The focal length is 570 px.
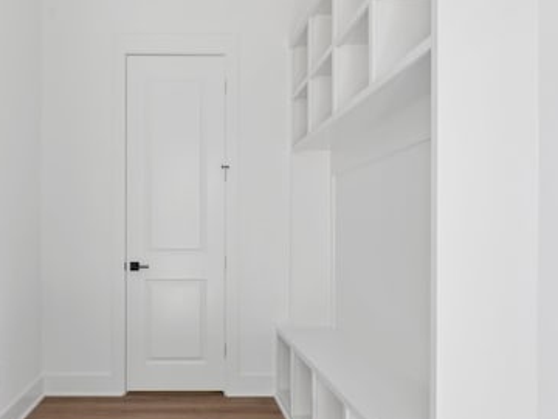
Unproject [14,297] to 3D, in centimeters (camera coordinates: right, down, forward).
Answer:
(-149, 49, 300)

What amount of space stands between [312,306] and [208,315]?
0.70 metres

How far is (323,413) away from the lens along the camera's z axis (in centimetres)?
267

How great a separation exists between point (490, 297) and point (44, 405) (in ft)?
9.26

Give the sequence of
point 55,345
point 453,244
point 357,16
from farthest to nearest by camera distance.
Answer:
point 55,345 > point 357,16 > point 453,244

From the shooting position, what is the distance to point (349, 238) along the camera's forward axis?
3226mm

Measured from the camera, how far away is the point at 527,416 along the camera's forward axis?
1653mm

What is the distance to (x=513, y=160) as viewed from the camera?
5.58 ft

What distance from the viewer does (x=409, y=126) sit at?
2340 mm

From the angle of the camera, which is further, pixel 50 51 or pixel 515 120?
pixel 50 51

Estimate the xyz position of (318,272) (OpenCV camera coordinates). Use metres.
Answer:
(0.25, 0.41, 3.74)

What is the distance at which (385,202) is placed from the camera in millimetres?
2657

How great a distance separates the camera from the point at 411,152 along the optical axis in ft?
7.73

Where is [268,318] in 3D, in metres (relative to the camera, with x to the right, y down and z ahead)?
(-0.07, 0.75, 3.84)

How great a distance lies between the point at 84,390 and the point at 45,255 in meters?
0.95

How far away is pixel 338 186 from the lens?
3.50 metres

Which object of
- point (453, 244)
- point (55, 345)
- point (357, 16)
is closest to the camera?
point (453, 244)

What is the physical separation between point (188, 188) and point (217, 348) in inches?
43.6

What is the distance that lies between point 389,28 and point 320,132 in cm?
95

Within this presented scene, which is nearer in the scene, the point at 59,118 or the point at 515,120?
the point at 515,120

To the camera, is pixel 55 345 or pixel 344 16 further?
pixel 55 345

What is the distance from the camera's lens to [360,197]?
304 centimetres

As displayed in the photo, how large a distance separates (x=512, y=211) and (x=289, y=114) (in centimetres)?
242
